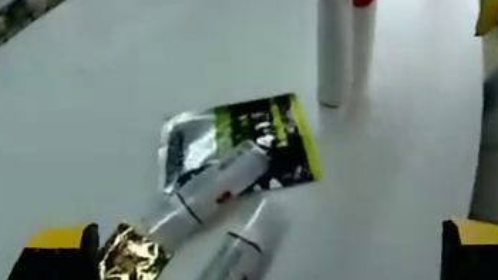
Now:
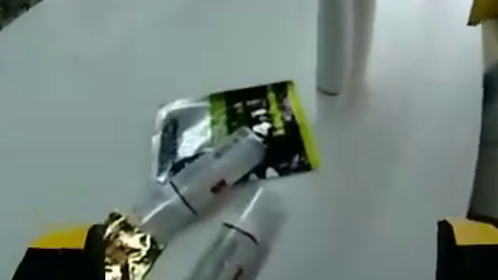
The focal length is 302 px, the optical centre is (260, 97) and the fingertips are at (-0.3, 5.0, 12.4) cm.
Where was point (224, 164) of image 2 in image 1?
[228, 175]
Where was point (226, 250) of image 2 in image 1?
[231, 259]
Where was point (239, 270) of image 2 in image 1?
[244, 278]
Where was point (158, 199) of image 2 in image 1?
[165, 210]
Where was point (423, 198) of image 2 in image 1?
[424, 206]
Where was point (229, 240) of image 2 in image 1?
[234, 249]
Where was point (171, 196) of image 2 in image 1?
[178, 207]
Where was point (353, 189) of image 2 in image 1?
[355, 199]
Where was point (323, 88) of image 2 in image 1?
[324, 101]
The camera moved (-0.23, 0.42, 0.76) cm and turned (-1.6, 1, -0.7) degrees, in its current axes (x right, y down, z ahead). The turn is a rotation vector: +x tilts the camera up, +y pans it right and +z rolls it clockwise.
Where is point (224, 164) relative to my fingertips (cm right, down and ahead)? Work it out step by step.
In image 1: (228, 175)
Lens distortion: small
Without the rotation = (228, 175) rotated by (1.6, -1, 0.7) degrees = (222, 166)
Shift in x = 222 - 224 = -2 px, too small to triangulate
Depth by eye ~ 23.8 cm
Right of the camera = (x - centre x) * depth / focal length = (224 - 260) * 23.8 / 302 = -2.8 cm
Down from the camera = (y - centre y) * depth / focal length = (164 - 97) * 23.8 / 302 = 5.3 cm
From the fingertips = (right, down, depth) - fingertips = (-2.8, 5.3, 23.8) - (-0.3, 5.0, 12.4) = (-2.5, 0.3, 11.4) cm
Would the fingertips close on that exact spot? no
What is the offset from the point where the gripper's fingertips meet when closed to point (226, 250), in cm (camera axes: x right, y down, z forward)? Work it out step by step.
In image 1: (231, 259)
Lens distortion: too large to triangulate
Depth by eye ~ 18.6 cm
Right of the camera ~ -2.3 cm
Down from the camera ~ 10.5 cm
From the fingertips = (right, down, depth) - fingertips = (-2.3, 10.5, 18.6) - (-0.3, 5.0, 12.4) = (-2.0, 5.5, 6.2) cm
Would the fingertips close on that exact spot? no
